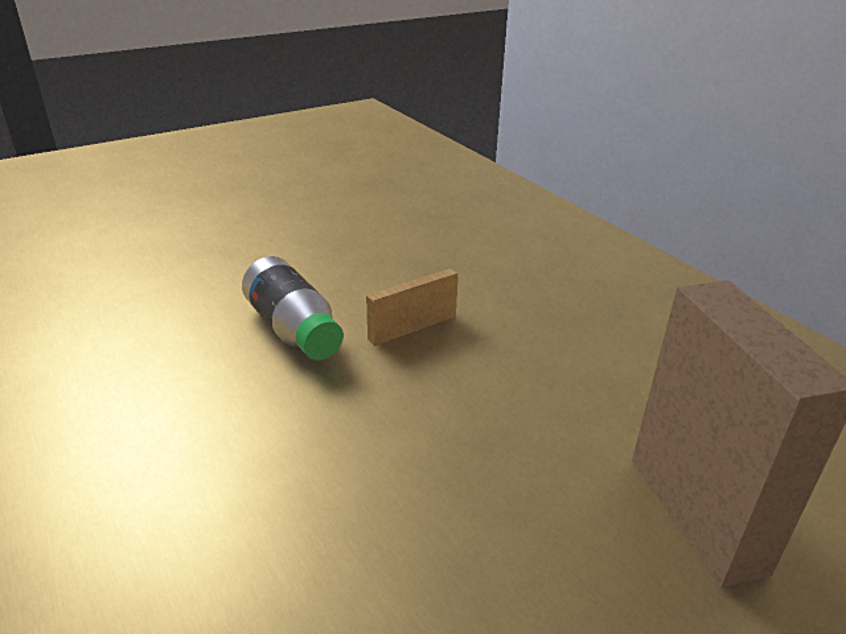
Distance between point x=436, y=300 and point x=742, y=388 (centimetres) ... 25.1 cm
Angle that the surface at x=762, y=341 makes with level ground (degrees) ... 0 deg
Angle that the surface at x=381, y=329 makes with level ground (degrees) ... 90 deg
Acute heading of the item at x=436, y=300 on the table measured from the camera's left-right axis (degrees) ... 33 deg
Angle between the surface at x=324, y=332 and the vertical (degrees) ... 0 deg
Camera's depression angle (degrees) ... 34 deg
